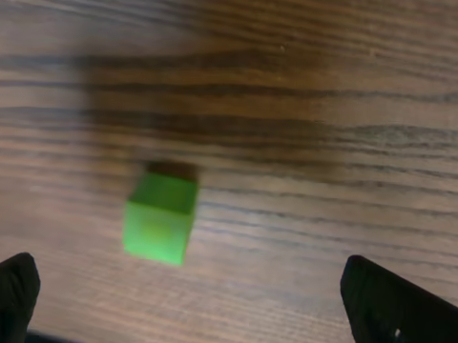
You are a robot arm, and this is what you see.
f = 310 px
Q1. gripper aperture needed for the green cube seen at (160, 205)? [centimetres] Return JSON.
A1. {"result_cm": 2.6}

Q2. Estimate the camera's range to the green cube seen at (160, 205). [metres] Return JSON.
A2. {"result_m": 0.117}

